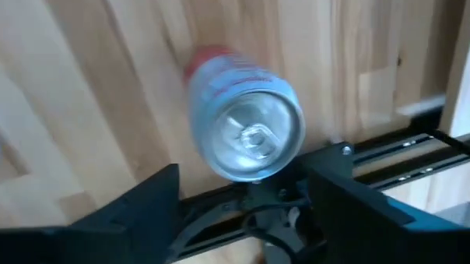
If I poke the right side of the black rail at (408, 142), as seen in the image, does it move closer to the silver-topped can at (246, 135)?
(1) no
(2) yes
2
After mirroring the image horizontally, which of the two has the larger x coordinate, the silver-topped can at (246, 135) or the black rail at (408, 142)?
(1) the black rail
(2) the silver-topped can
2
